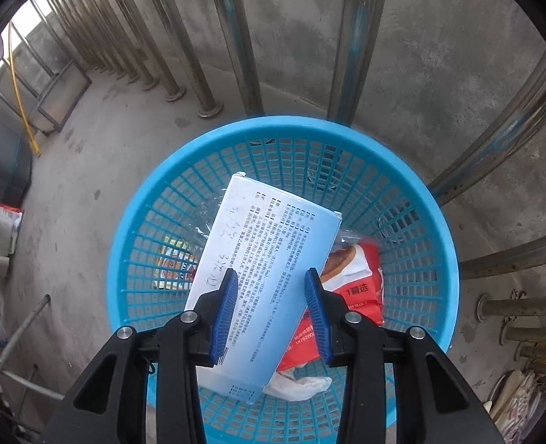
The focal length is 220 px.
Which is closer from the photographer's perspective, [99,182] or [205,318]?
[205,318]

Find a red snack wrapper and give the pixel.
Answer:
[355,283]

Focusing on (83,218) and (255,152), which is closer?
(255,152)

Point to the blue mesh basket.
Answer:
(433, 208)

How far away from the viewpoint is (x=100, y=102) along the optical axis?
54.5 cm

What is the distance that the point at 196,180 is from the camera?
0.157m

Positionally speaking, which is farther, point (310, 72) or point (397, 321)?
point (310, 72)

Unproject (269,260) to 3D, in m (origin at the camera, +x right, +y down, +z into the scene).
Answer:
(-0.002, 0.020, 0.113)

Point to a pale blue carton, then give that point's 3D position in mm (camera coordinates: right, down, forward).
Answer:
(269,262), at (-2, 21, 113)

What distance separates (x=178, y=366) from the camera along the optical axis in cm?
4.9

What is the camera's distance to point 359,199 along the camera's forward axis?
16.7 cm

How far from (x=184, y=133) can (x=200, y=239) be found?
351 millimetres

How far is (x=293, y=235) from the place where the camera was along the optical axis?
11.4 centimetres

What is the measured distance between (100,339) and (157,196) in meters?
0.444

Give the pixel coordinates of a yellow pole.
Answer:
(22, 110)

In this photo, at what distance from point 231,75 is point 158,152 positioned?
0.874 ft

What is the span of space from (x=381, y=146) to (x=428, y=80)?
215 mm

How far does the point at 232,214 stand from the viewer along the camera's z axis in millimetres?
114

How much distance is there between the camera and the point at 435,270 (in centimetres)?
12.9

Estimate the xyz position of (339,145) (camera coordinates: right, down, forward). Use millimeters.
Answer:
(46, -52, 140)

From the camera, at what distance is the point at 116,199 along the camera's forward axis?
15.99 inches
